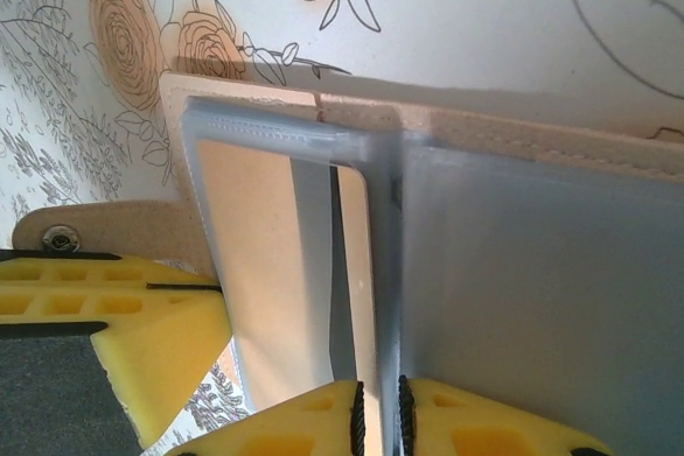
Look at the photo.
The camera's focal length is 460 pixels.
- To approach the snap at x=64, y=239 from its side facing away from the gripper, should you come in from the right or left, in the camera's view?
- Left.
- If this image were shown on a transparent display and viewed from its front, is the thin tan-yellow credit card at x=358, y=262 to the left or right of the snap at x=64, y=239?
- Right.
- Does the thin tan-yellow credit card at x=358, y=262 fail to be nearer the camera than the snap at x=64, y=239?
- No.
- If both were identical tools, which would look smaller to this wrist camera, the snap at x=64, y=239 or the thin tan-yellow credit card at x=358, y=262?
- The snap.
